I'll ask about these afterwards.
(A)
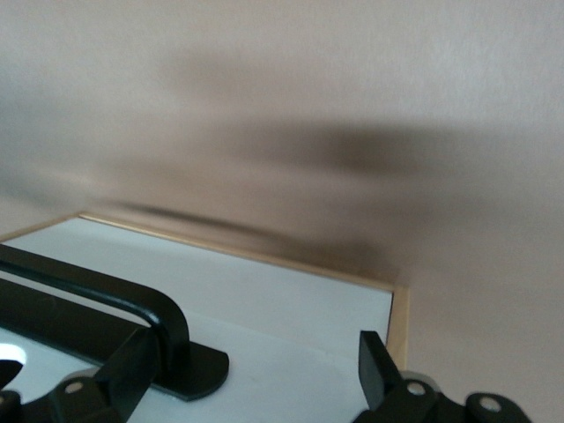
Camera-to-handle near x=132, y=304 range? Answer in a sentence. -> As far as I can tell, the handle near x=132, y=304 is 14.2 centimeters from the camera.
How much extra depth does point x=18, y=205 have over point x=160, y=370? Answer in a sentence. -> Point x=18, y=205 sits deeper in the scene than point x=160, y=370, by 25.0 centimeters.
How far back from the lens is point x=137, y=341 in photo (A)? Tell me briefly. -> Point x=137, y=341 in photo (A) sits 13.5 centimeters from the camera.
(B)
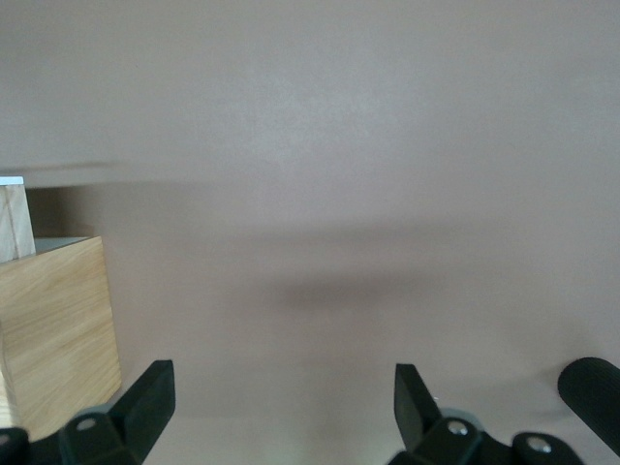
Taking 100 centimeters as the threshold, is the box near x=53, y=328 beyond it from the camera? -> no
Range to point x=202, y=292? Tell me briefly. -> Point x=202, y=292 is at a depth of 59.4 centimeters.
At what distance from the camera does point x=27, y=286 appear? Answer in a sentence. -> Seen from the camera, point x=27, y=286 lies at a depth of 43.9 centimeters.
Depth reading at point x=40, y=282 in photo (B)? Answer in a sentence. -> Looking through the camera, point x=40, y=282 in photo (B) is about 45.7 centimeters away.
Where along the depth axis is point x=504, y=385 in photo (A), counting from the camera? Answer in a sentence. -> Measured from the camera, point x=504, y=385 in photo (A) is 26.1 centimeters away.
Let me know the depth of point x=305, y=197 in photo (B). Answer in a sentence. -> Relative to the camera, point x=305, y=197 in photo (B) sits at a depth of 56.1 centimeters.
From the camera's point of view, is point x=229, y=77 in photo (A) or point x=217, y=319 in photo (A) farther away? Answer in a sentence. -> Depth comparison of point x=217, y=319 in photo (A) and point x=229, y=77 in photo (A): the farther is point x=229, y=77 in photo (A).
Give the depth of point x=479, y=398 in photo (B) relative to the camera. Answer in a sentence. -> The distance between the lens and point x=479, y=398 in photo (B) is 61.4 centimeters.
